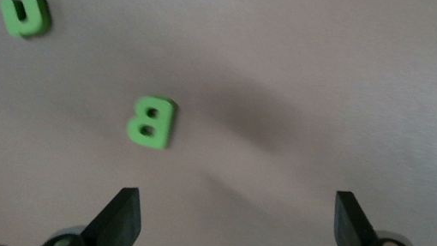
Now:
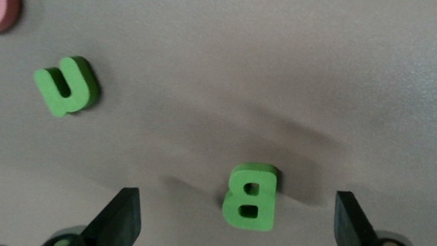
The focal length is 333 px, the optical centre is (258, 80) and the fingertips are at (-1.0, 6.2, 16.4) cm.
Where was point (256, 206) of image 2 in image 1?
[153, 127]
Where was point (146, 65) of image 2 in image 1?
[89, 8]
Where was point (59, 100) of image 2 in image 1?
[16, 22]
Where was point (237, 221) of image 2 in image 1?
[137, 137]
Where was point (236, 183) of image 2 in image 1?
[140, 106]
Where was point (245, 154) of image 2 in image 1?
[153, 88]
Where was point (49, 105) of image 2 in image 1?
[6, 25]
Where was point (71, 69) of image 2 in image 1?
[30, 2]
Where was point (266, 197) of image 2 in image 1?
[162, 121]
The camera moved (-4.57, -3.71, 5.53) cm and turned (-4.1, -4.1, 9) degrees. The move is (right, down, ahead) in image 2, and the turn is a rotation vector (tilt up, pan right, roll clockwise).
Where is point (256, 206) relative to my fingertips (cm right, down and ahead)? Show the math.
In image 1: (153, 127)
Lens distortion: small
With the camera's turn undone = (153, 127) rotated by (4.1, 4.1, -9) degrees = (186, 116)
Parallax in y = 116 - 206 = -90 px
Pixels from centre = 116 - 80 = 36 px
Depth = (focal length * move down - pixels from centre * move ahead) / parallax = (333 * (-3.71) - 36 * 5.53) / (-90) = (-1235.43 - 199.08) / (-90) = -1434.51 / (-90) = 15.9 cm
Right of the camera = (x - centre x) * depth / focal length = (256 - 258) * 15.9 / 333 = -0.1 cm
Down from the camera = (y - centre y) * depth / focal length = (206 - 80) * 15.9 / 333 = 6.0 cm
From the fingertips = (right, down, depth) - fingertips = (-0.1, 6.0, 15.9) - (-1.0, 6.2, 16.4) = (0.9, -0.2, -0.5) cm
Between the fingers? yes
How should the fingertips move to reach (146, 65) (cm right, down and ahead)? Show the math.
In image 1: (89, 8)
Lens distortion: small
With the camera's turn undone = (89, 8) rotated by (4.1, 4.1, -9) degrees = (105, 11)
Parallax in y = 11 - 65 = -54 px
Pixels from centre = 11 - 80 = -69 px
Depth = (focal length * move down - pixels from centre * move ahead) / parallax = (333 * (-3.71) - (-69) * 5.53) / (-54) = (-1235.43 - (-381.57)) / (-54) = -853.86 / (-54) = 15.8 cm
Right of the camera = (x - centre x) * depth / focal length = (146 - 258) * 15.8 / 333 = -5.3 cm
Down from the camera = (y - centre y) * depth / focal length = (65 - 80) * 15.8 / 333 = -0.7 cm
From the fingertips = (right, down, depth) - fingertips = (-5.3, -0.7, 15.8) - (-1.0, 6.2, 16.4) = (-4.3, -6.9, -0.6) cm
Between the fingers? no
